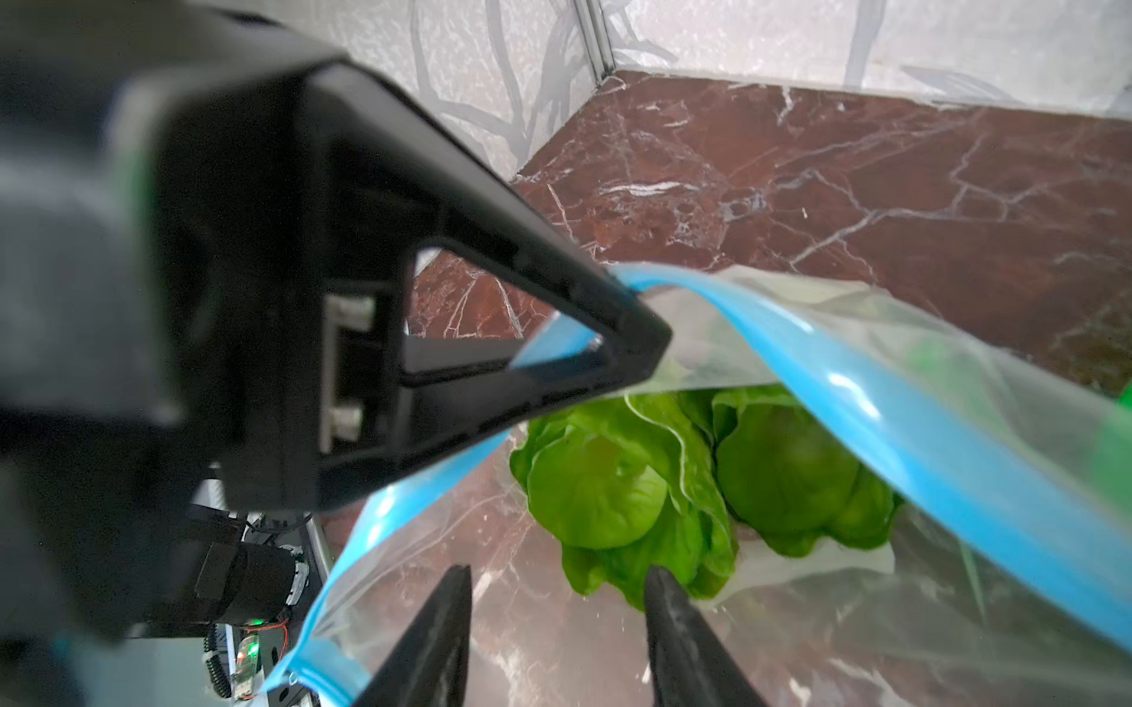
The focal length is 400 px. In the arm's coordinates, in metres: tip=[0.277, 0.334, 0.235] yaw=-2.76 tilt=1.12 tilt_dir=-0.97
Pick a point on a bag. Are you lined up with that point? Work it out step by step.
Bag: pixel (964, 614)
Spot straight below the gripper: (687, 630)
Offset right in the picture: about 0.149 m
Offset up in the picture: about 0.006 m
Picture right, in the arm's axes = (cos(yaw), sin(yaw)) = (cos(-2.76), sin(-2.76)) = (-0.928, -0.372)
Picture up, in the arm's axes = (-sin(yaw), cos(yaw)) = (0.372, -0.928)
Move = offset right * picture right + offset up * picture up = 0.149 * (-0.928, -0.372) + 0.006 * (0.372, -0.928) = (-0.136, -0.061) m
Goal = tip + move = (0.277, 0.334) + (-0.136, -0.061) = (0.141, 0.273) m
Length of the move = sqrt((-0.136)^2 + (-0.061)^2) = 0.149 m
Lined up (within 0.02 m)? 0.149 >= 0.02, so no
